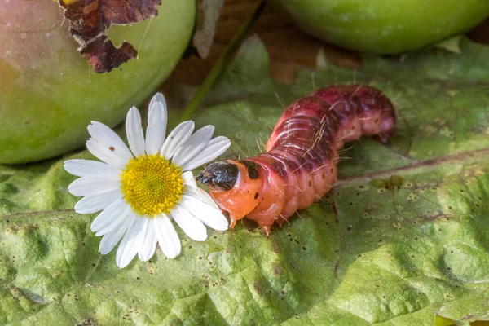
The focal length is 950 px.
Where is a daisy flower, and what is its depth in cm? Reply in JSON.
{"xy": [147, 184], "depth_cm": 23.5}
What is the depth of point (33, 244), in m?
0.24
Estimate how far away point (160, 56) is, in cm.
24.8
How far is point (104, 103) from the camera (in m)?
0.24
